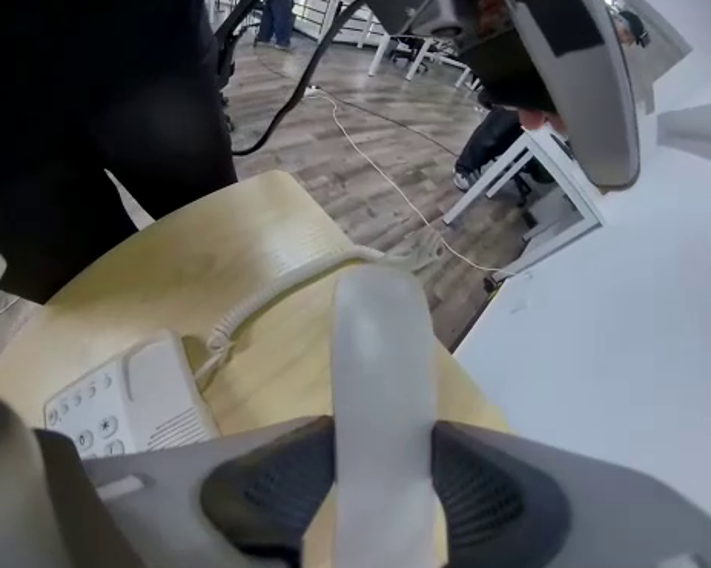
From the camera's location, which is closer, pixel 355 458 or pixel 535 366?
pixel 355 458

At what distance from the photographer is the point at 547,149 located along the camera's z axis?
760 mm

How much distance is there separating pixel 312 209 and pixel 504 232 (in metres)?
1.654

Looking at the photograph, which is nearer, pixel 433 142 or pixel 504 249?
pixel 504 249

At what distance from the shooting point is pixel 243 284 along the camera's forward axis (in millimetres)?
221

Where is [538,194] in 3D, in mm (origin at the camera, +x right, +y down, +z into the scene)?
(1599, -845, 1644)

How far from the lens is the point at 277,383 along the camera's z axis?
0.191 metres

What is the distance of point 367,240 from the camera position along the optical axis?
114.6cm

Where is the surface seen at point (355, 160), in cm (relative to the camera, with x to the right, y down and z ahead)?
(-1.2, -76.2, 135.6)

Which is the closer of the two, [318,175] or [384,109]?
[318,175]

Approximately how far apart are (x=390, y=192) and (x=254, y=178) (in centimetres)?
115.9

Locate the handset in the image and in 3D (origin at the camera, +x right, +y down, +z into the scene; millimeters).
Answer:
(386,373), at (14, 43, 104)

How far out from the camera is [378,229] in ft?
3.892

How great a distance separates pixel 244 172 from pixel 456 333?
53.47 inches

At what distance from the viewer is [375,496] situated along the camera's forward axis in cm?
9.0

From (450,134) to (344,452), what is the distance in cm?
246.7

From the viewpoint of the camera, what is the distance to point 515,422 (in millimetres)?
377

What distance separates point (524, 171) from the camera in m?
1.486
